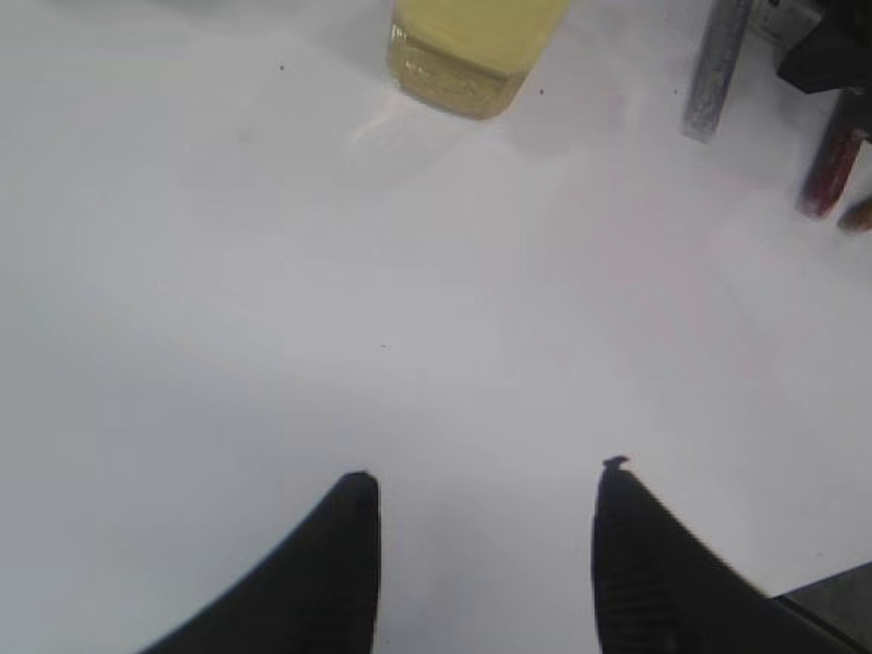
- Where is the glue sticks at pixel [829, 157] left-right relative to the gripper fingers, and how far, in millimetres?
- 167 mm right.
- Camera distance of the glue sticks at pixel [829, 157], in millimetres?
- 355 mm.
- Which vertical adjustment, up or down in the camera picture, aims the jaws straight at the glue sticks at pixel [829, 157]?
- Up.
